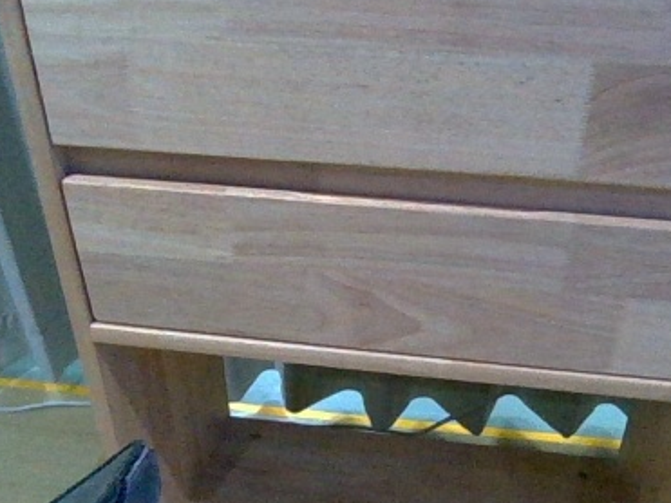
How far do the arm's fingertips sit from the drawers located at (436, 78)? 40.3 cm
